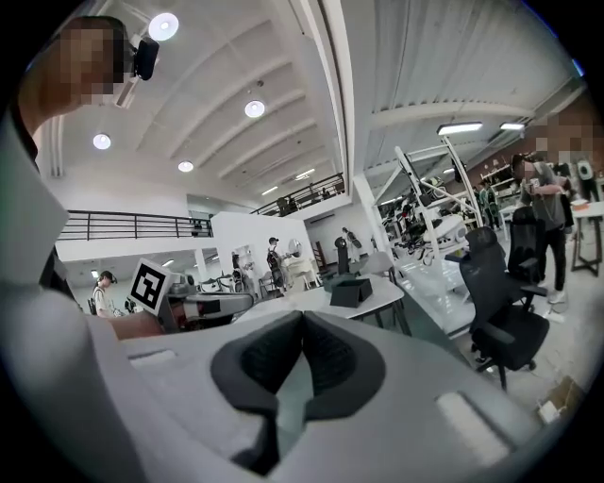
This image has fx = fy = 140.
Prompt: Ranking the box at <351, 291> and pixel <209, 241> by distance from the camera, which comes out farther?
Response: pixel <209, 241>

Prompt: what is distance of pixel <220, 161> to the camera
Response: 614.4 cm

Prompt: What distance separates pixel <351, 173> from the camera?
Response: 309.2 cm

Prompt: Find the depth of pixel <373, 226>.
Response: 300.6 cm

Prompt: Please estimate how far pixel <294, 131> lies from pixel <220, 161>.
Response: 398.6 cm

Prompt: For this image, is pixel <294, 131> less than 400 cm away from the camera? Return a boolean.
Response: false

